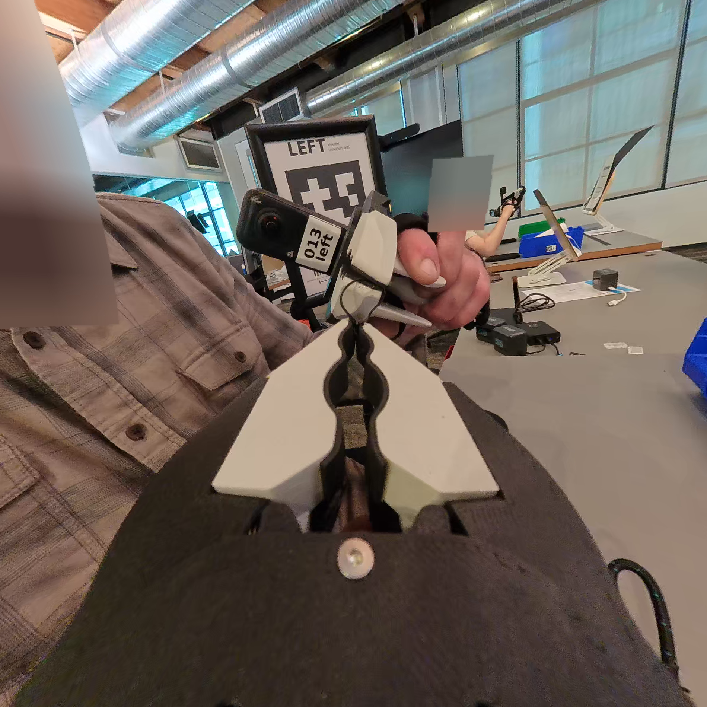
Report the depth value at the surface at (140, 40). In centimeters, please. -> 244.4 cm from the camera.
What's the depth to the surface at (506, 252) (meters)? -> 1.967 m, roughly.
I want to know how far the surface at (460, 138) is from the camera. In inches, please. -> That's 119.5 in.
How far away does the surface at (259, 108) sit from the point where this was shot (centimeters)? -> Roughly 429.2 cm from the viewpoint.
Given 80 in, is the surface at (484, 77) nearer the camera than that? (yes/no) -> no
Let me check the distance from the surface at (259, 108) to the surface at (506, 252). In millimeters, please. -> I'd say 4363 mm.
